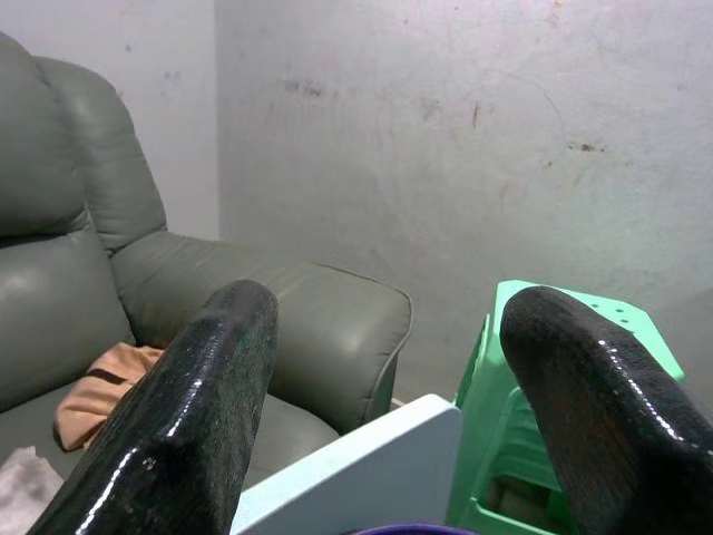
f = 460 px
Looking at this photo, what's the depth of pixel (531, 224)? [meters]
0.945m
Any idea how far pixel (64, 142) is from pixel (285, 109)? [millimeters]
555mm
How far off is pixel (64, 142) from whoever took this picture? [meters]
0.815m
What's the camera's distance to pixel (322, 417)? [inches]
27.1in
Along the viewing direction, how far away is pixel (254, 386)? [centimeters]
8.3cm
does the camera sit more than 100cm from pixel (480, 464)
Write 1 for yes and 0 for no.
0
